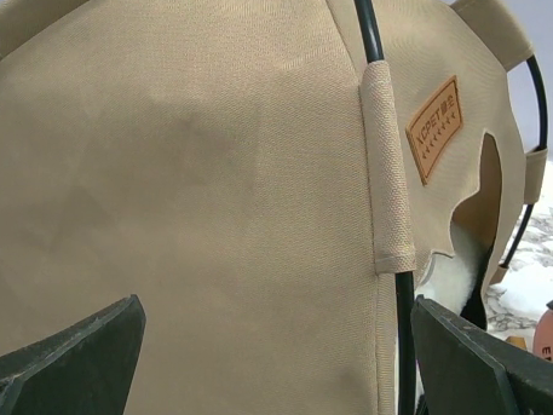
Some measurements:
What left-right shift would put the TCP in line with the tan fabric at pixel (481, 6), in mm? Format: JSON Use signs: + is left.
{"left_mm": -109}
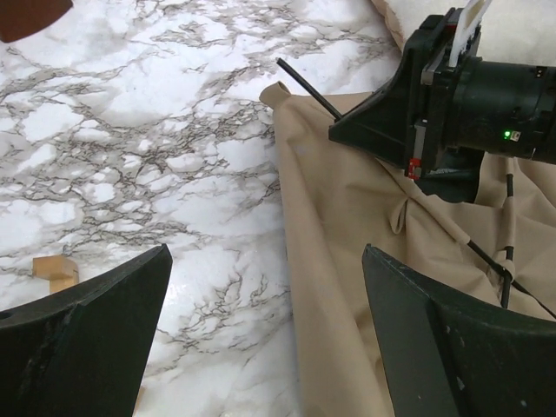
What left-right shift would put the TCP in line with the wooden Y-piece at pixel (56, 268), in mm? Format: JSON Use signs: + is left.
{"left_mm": 179}
